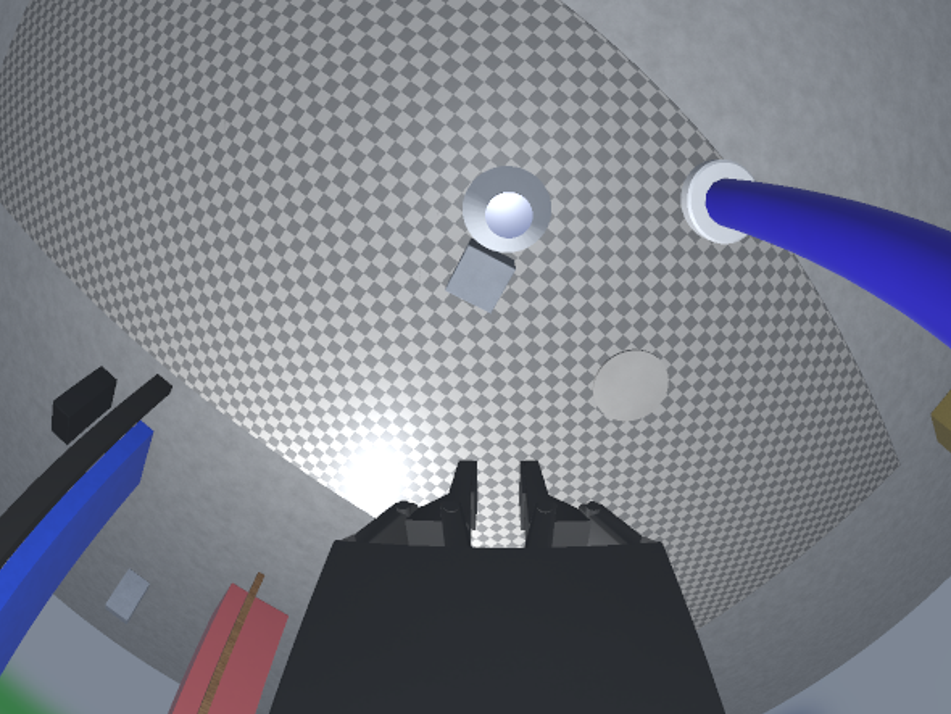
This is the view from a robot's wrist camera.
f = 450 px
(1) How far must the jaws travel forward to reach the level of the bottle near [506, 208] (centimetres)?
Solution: 15.4 centimetres.
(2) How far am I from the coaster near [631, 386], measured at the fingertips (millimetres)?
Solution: 375 millimetres.
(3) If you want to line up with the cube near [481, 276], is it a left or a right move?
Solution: Left.
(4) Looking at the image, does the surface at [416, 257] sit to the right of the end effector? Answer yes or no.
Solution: No.
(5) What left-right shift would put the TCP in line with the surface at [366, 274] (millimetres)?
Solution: 139 millimetres left.
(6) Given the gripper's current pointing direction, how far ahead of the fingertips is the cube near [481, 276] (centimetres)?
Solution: 27.3 centimetres.
